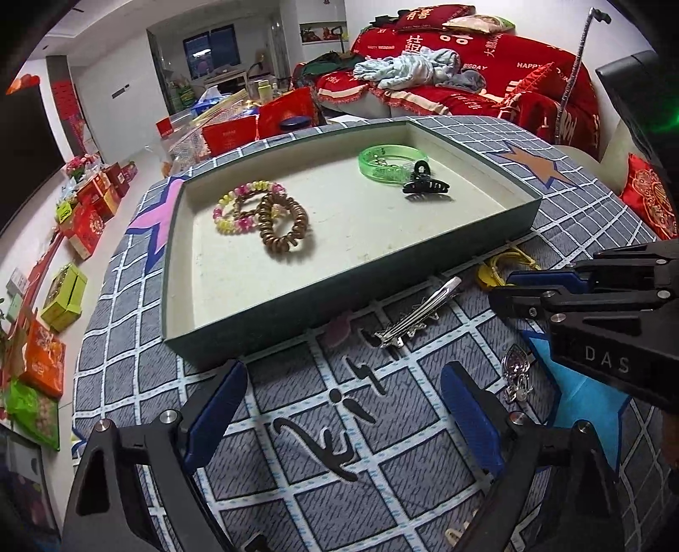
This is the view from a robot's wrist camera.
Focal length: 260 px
Tell which is farther away: the spot at (216, 277) or the silver hair clip @ (418, 314). Tell me briefly.
Looks like the spot at (216, 277).
Say the depth of the small pendant @ (516, 376). Tell me briefly.
That's 11 cm.
What's the distance to the checked grey cloth @ (382, 467) from the camera position? Tell me briefly.
It's about 10 cm away.
how much further back is the spot at (472, 88) compared to the spot at (260, 221)
Tell me briefly.
By about 87 cm.
What's the straight distance from the spot at (260, 221) over to the spot at (472, 88)? Tell me briefly.
About 166 cm apart.
is the spot at (184, 284) closer than 30 cm to the camera
(yes/no)
yes
Given the spot at (120, 259) and the spot at (402, 443), return the one closer to the camera. Tell me briefly.
I'd say the spot at (402, 443).
